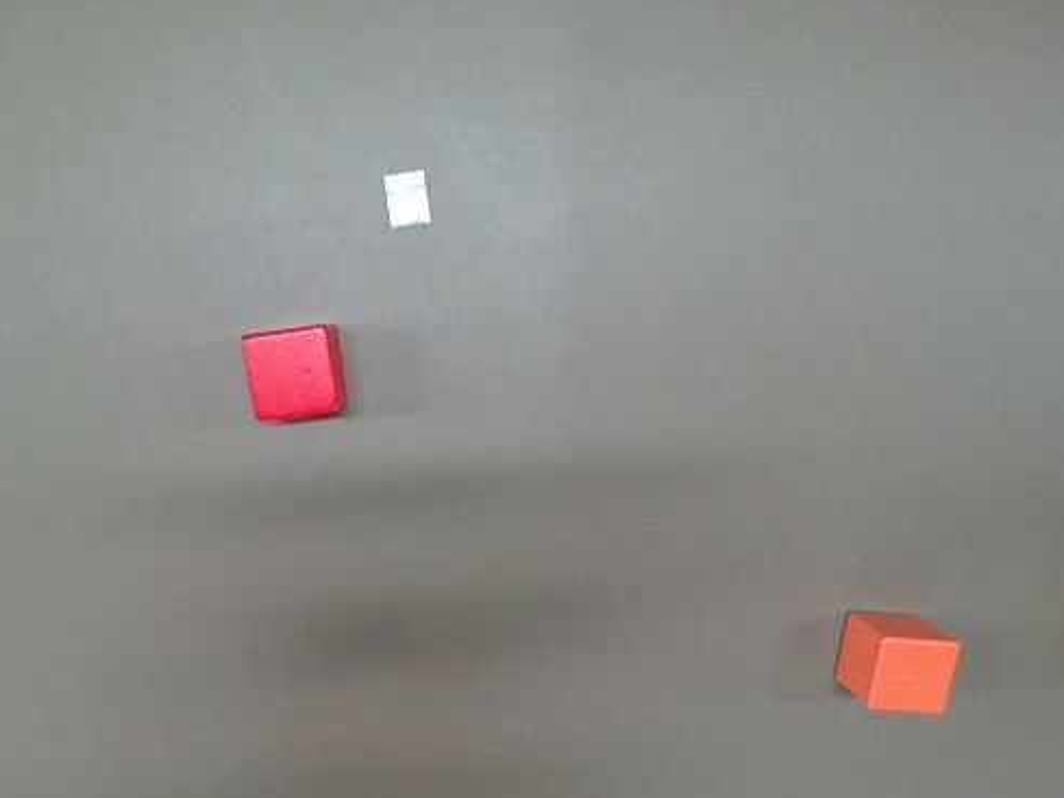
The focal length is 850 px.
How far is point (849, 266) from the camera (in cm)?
51.0
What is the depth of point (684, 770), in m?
0.592
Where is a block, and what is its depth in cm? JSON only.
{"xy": [899, 657], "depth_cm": 52.0}
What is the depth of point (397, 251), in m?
0.509
